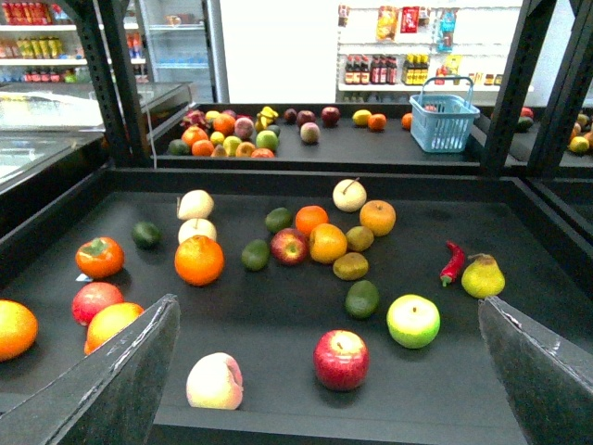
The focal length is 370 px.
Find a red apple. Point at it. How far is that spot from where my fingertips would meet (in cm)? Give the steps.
Where the fingertips would meet: at (325, 310), depth ≈ 10.0 cm
Red apple: at (340, 359), depth ≈ 51.3 cm
Ahead = object depth − fingertip depth = 51.3 − 10.0 = 41.3 cm
Right of the fingertips ≈ 5.3 cm
Down from the fingertips ≈ 16.1 cm
Straight-line distance = √(ahead² + right² + down²) = √(41.3² + 5.3² + 16.1²) = 44.6 cm
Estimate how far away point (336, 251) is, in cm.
77.4
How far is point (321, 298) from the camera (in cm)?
70.7
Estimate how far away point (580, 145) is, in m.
1.38
